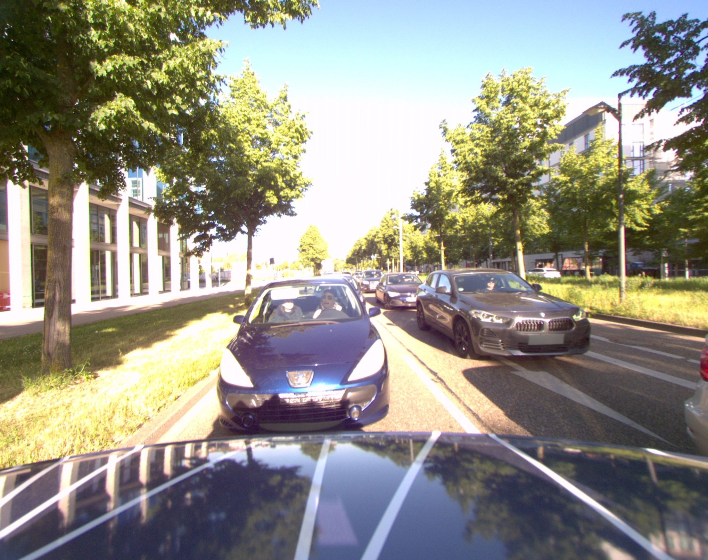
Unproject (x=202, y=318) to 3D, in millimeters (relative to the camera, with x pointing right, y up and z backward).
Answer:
(-5728, -1448, -11476)

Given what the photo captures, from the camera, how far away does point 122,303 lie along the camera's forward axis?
1832cm

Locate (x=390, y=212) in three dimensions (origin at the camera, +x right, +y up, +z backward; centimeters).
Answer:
(498, 949, -4473)

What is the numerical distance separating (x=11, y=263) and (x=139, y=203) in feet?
35.2

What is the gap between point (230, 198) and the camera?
11051 millimetres

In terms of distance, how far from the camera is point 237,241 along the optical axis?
16407mm

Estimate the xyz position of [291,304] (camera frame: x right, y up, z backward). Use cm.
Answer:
(-89, -34, -437)

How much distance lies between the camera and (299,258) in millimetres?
52254

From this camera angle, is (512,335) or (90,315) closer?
(512,335)

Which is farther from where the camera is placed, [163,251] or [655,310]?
[163,251]

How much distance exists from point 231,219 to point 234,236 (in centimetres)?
122

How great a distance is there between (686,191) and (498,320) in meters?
34.0

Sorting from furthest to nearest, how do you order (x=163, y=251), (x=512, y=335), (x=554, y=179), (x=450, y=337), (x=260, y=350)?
(x=163, y=251) > (x=554, y=179) > (x=450, y=337) > (x=512, y=335) > (x=260, y=350)

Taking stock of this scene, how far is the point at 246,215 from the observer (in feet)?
49.3

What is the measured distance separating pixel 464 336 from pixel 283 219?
44.1 feet

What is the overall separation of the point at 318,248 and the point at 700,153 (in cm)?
4667

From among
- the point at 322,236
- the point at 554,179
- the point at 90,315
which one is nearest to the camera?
the point at 90,315

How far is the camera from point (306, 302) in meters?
4.27

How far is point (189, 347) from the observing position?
677cm

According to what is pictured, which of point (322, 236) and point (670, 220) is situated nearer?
point (670, 220)

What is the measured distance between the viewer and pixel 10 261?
14813 mm

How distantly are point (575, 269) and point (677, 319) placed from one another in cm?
4395

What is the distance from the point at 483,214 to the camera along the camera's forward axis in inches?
1419
